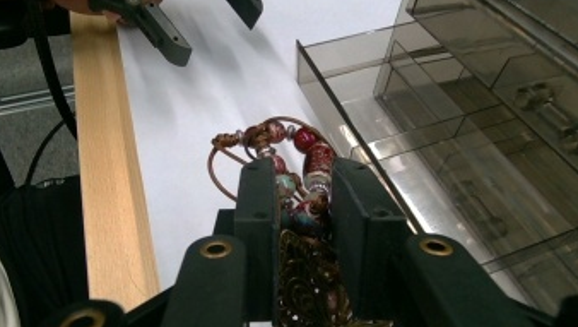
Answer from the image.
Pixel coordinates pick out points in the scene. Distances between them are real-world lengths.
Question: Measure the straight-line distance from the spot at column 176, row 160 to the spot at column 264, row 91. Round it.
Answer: 9 cm

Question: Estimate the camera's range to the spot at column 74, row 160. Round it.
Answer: 103 cm

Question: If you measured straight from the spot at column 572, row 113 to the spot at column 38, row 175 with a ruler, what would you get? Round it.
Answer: 117 cm

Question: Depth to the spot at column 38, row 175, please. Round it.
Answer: 100 cm

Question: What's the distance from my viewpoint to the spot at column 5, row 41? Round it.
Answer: 31 cm

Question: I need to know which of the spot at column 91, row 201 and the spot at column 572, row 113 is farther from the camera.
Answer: the spot at column 91, row 201

